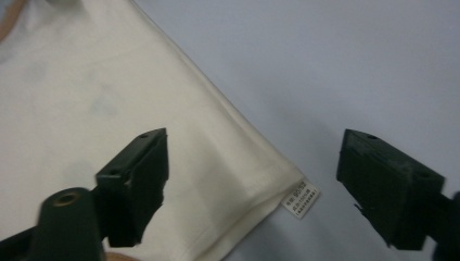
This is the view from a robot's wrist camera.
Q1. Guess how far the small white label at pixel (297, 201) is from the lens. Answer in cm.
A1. Maybe 12.8 centimetres.

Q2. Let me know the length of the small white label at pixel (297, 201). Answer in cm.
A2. Somewhere around 1.9 centimetres.

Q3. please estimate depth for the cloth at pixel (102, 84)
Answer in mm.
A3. Depth: 180 millimetres.

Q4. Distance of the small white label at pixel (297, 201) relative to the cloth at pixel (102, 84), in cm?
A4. Straight line: 16.2 centimetres.

